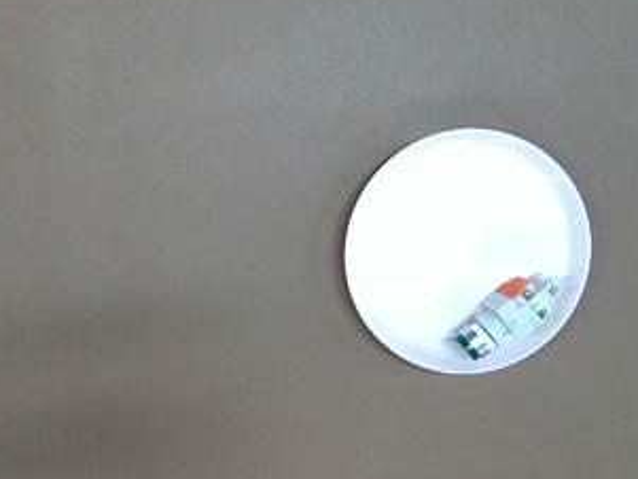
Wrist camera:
Operator: What is the distance between the camera and the surface at <193, 208>? A rough figure will do. Reply in plain English.
Robot: About 624 millimeters from the camera.
Operator: How much distance separates the camera from the surface at <94, 431>? A rough figure will do. Reply in plain English.
Robot: Depth: 627 millimeters.
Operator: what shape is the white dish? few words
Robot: Round, with a raised rim
Operator: Is the gap between the camera and the white plate at <420, 223> smaller than 300 millimeters?
Robot: No.
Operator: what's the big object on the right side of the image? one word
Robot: Plate
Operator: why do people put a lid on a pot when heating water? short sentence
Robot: It keeps the heat in so the water boils faster.
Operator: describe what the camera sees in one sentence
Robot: A round white plate sits on a plain brownish-grey surface, with a small grey and white device with orange and green parts lying near its lower right edge.
